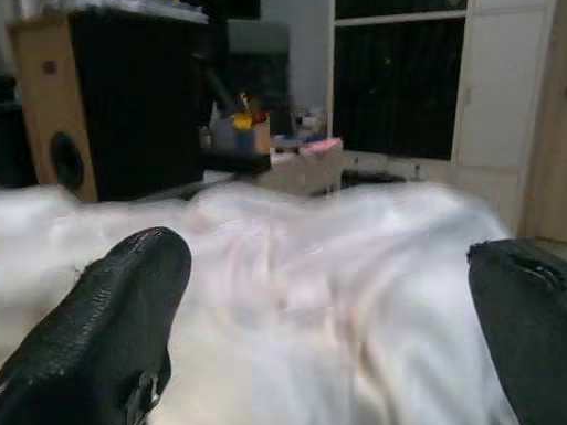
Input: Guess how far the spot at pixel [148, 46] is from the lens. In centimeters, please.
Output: ~84.3 centimeters
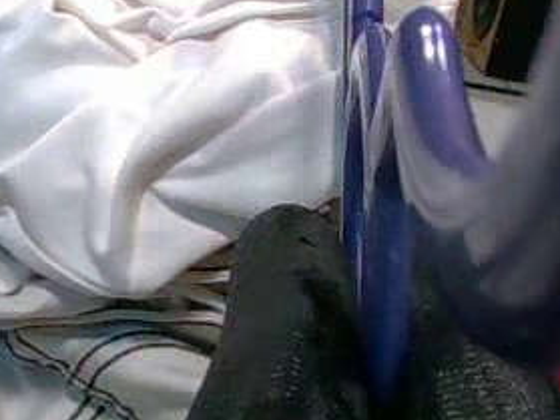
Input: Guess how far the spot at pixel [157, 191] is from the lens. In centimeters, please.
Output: ~22.0 centimeters
